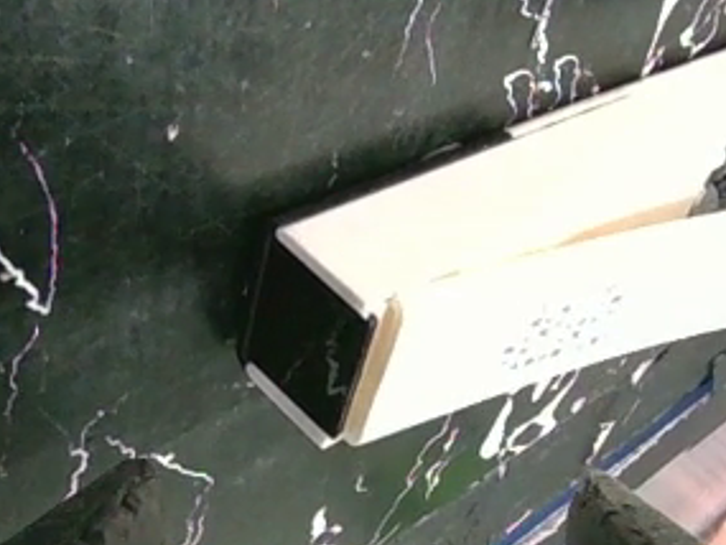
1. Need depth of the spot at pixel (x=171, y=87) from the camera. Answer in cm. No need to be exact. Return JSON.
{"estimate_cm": 13}
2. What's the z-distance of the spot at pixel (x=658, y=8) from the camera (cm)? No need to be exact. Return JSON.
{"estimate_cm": 20}
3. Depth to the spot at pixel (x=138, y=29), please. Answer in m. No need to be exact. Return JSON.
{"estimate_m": 0.12}
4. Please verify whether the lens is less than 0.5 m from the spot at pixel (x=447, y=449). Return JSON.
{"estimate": true}
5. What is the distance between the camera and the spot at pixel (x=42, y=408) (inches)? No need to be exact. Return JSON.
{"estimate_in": 6}
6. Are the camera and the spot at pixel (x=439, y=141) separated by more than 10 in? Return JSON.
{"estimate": false}
